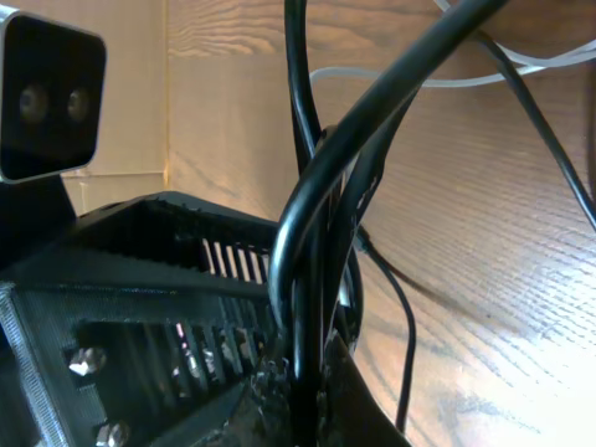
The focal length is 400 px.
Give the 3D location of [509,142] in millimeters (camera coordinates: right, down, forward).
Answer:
(107, -41, 204)

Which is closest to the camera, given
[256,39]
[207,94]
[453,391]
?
[453,391]

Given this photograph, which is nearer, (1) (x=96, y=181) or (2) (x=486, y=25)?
(2) (x=486, y=25)

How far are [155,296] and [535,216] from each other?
0.18m

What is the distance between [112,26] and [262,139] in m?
0.54

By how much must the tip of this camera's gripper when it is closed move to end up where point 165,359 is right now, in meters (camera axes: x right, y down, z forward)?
(-0.032, -0.001, 0.005)

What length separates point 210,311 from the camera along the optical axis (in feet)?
0.31

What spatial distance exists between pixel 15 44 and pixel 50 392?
8.4cm

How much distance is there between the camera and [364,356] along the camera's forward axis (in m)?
0.33

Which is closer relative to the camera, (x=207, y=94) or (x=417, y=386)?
(x=417, y=386)

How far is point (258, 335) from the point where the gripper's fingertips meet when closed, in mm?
11

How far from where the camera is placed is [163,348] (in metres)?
0.10

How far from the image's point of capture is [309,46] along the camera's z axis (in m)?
0.36

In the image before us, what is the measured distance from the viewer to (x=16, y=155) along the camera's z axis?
4.14 inches

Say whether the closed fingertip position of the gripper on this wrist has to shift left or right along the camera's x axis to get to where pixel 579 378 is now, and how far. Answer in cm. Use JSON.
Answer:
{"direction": "right", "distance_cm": 13.1}

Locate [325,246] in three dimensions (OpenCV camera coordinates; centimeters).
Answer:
(0.6, 0.5, 8.5)

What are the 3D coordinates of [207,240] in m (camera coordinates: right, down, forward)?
(-0.034, 0.006, 0.151)

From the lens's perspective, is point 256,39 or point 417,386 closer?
point 417,386

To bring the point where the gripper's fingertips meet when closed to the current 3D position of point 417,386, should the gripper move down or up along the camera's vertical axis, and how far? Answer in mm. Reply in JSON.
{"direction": "down", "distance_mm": 79}

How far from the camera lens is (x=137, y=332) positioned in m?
0.10

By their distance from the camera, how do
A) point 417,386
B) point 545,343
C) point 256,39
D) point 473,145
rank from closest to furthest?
point 545,343 → point 473,145 → point 417,386 → point 256,39

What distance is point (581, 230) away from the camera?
0.585ft

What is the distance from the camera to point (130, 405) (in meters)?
0.10

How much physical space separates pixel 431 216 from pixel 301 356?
0.20m

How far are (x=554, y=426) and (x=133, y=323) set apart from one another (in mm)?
208

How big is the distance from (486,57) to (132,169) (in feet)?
2.70

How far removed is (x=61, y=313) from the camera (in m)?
0.09
